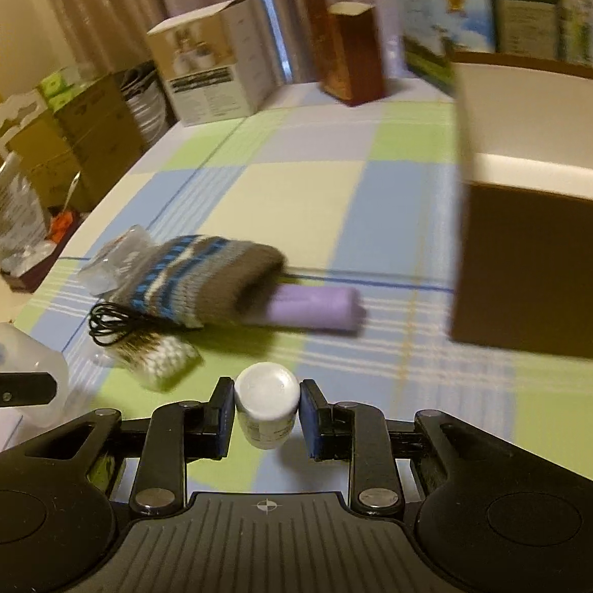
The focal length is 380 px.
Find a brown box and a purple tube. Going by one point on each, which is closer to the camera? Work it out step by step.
Brown box: pixel (344, 30), depth ≈ 40.1 cm
Purple tube: pixel (293, 306), depth ≈ 25.9 cm
Depths: 25.9 < 40.1
Closer to the camera: purple tube
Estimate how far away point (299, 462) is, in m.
0.205
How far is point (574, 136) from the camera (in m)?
0.267
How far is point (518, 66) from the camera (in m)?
0.250
